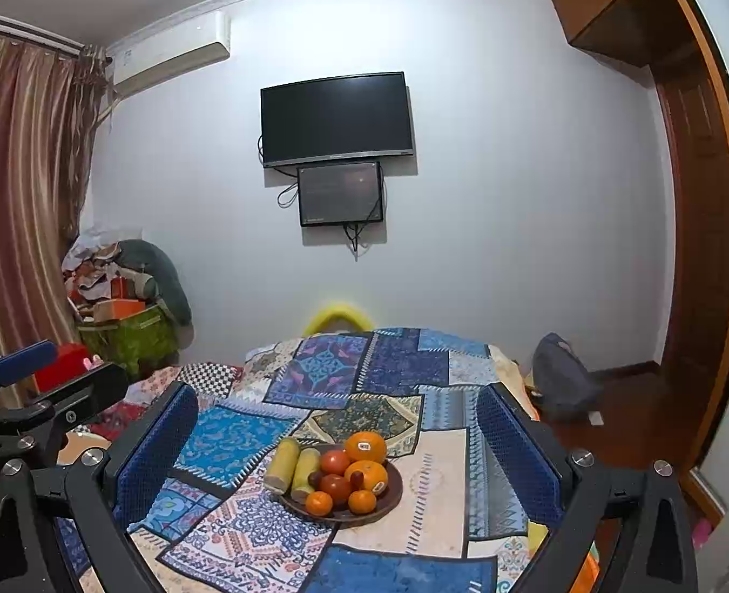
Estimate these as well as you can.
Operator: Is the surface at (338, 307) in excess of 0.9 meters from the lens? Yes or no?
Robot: Yes.
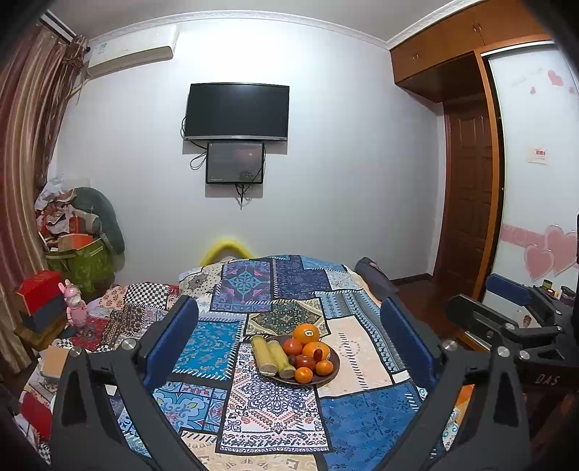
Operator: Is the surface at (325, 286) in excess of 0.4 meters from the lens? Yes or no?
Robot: Yes.
